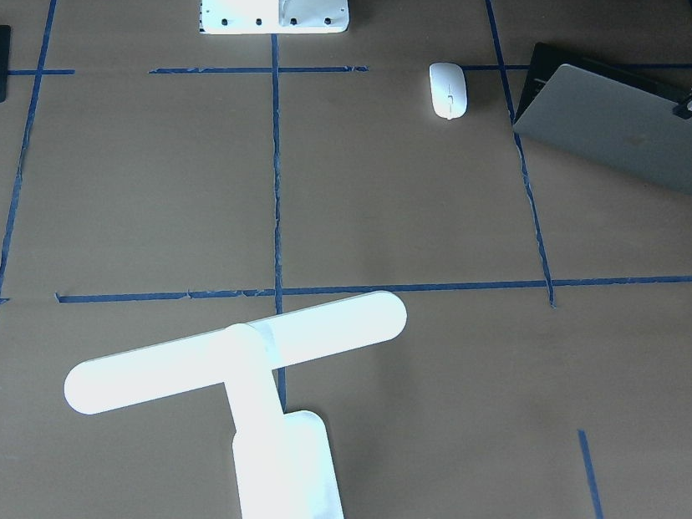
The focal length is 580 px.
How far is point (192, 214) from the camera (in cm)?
88.0
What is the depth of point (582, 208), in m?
0.919
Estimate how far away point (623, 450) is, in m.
0.763
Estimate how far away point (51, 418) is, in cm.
74.9
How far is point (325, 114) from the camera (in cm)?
96.6
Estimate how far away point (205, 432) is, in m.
0.751
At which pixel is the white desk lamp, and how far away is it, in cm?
(283, 464), 42.0 cm
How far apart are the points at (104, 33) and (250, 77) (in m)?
0.274
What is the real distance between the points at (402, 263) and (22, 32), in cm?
76.6
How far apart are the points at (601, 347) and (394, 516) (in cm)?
37.4
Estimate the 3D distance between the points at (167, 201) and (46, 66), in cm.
33.7
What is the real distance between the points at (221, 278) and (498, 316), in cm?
40.6
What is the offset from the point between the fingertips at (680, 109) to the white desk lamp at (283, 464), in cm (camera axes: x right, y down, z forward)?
-48.2, 31.9, -30.8
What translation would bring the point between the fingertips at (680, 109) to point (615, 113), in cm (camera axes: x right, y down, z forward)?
-5.4, -0.5, 5.5
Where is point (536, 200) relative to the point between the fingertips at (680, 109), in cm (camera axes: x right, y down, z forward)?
-11.0, 10.7, 19.1
